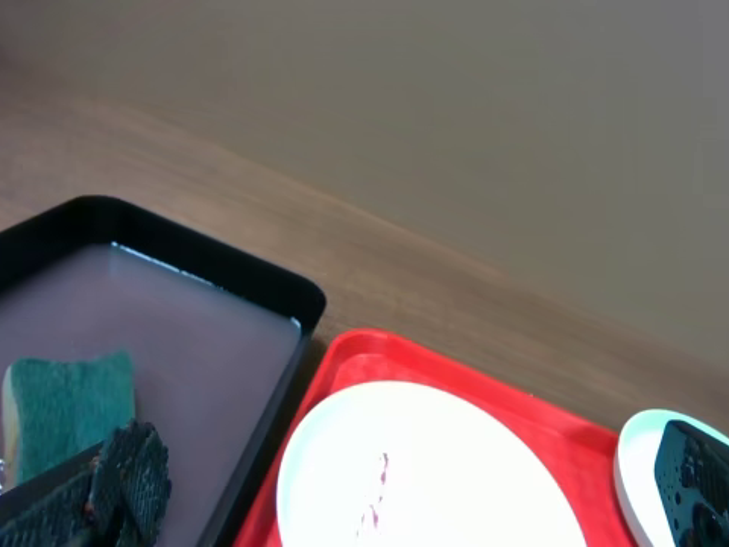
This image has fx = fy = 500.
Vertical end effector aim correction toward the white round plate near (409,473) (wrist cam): down
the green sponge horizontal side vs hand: left
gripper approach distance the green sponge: 11 cm
